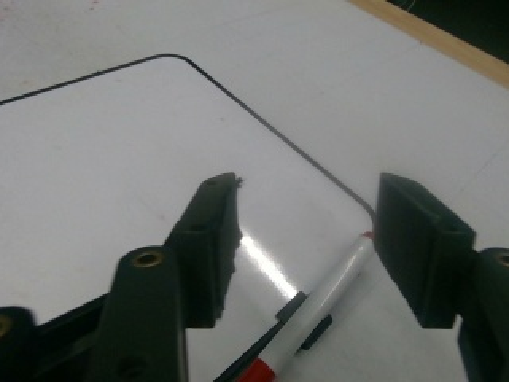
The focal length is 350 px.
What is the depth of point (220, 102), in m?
0.23
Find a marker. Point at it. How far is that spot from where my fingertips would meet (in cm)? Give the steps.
Where the fingertips would meet: pixel (306, 211), depth ≈ 11.2 cm
Marker: pixel (283, 346), depth ≈ 13.3 cm
Ahead = object depth − fingertip depth = 13.3 − 11.2 = 2.1 cm
Right of the fingertips ≈ -0.7 cm
Down from the fingertips ≈ 5.3 cm
Distance = √(ahead² + right² + down²) = √(2.1² + (-0.7)² + 5.3²) = 5.7 cm
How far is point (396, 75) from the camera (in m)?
0.29
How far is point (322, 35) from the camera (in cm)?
32.1
